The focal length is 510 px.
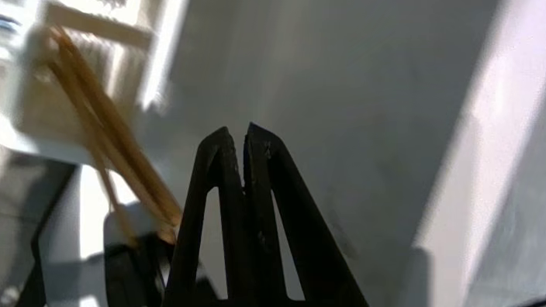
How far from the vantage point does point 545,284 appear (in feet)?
4.330

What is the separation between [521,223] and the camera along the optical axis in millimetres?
1232

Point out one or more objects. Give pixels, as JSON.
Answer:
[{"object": "cup", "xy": [174, 16]}, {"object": "chopsticks", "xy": [105, 124]}]

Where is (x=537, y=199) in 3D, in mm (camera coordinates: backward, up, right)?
(-1228, -104, 576)

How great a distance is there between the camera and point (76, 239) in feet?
2.031

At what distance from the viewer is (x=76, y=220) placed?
1.998 ft

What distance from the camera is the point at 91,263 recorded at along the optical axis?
633mm

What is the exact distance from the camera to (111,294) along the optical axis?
65.5cm

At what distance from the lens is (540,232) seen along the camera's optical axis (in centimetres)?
126.2

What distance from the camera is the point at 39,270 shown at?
63.6 cm
